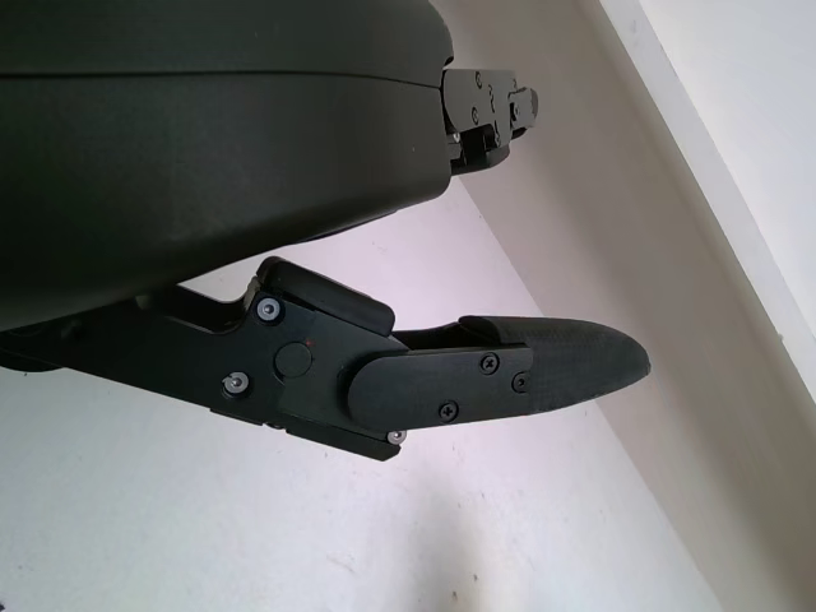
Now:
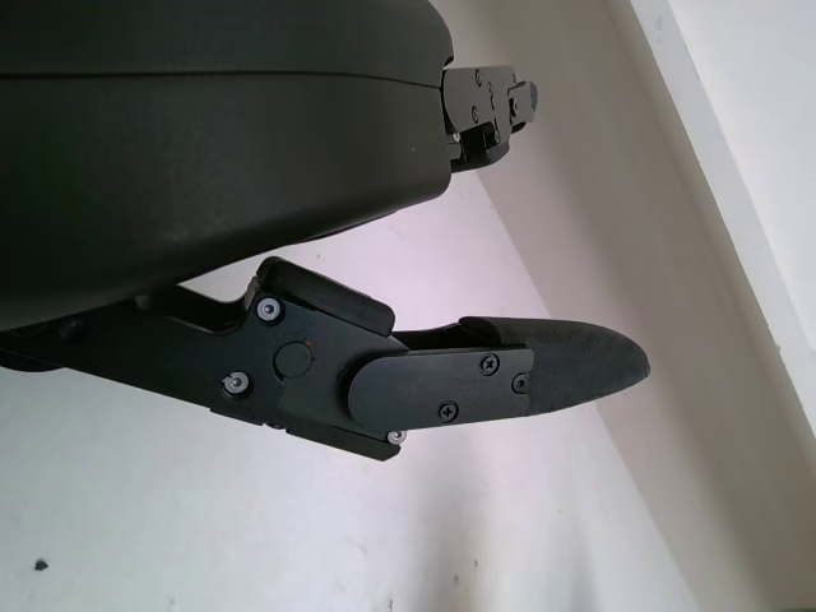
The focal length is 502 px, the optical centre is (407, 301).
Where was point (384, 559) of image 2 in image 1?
[374, 578]
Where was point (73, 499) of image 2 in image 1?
[35, 534]
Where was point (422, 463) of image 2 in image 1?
[413, 479]
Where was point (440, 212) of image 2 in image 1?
[426, 226]
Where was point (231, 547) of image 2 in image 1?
[207, 574]
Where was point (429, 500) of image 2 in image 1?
[421, 516]
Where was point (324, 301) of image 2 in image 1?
on the gripper
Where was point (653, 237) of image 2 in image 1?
[646, 237]
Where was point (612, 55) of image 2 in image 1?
[590, 60]
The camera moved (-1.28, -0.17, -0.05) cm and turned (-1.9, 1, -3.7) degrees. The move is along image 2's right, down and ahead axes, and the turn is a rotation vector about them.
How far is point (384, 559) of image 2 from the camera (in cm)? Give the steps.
Match in image 1: (374, 578)
Lens distortion: small
With the camera's turn undone = (374, 578) rotated by (1.9, -1, 3.7) degrees = (349, 554)
Shift in x = 349 − 384 = -35 px
Pixels from centre = 349 − 407 = -58 px
Depth = (focal length × move right − pixels from centre × move ahead) / shift = (502 × (-1.28) − (-58) × (-0.05)) / (-35) = (-642.56 − 2.9) / (-35) = -645.46 / (-35) = 18.4 cm
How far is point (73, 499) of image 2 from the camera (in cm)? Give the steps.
Match in image 1: (35, 534)
Lens distortion: small
With the camera's turn undone = (35, 534) rotated by (1.9, -1, 3.7) degrees = (13, 492)
Shift in x = 13 − 73 = -60 px
Pixels from centre = 13 − 407 = -394 px
Depth = (focal length × move right − pixels from centre × move ahead) / shift = (502 × (-1.28) − (-394) × (-0.05)) / (-60) = (-642.56 − 19.7) / (-60) = -662.26 / (-60) = 11.0 cm
